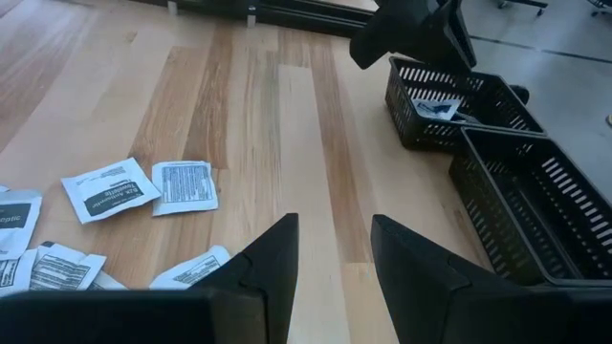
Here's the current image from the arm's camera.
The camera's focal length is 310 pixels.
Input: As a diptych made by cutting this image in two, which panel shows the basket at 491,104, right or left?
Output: right
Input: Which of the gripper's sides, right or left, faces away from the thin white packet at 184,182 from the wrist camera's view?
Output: right
